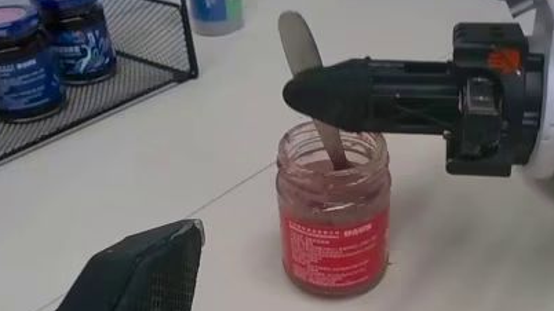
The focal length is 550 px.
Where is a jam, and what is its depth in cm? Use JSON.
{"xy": [334, 209], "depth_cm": 24.5}
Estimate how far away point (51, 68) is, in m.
0.43
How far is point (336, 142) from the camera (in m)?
0.25
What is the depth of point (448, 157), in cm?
24.5
